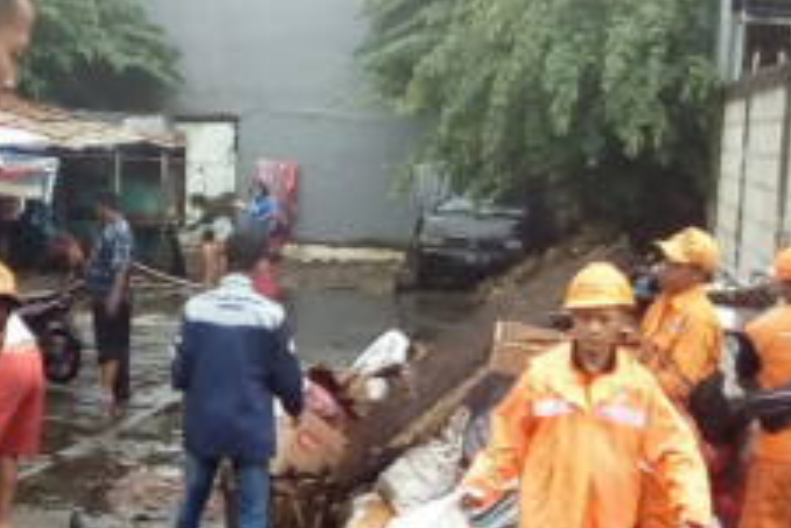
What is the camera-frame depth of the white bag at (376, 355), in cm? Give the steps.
Edges: (353, 373), (404, 332)
Actual size across the line of sight ≈ 39.0 cm
Size in the image = √((404 - 353)² + (373 - 332)²) = 65 px
Focal length ≈ 1560 px
Distance = focal length · actual size / size in the image = 1560 · 39.0 / 65 = 936.0 cm
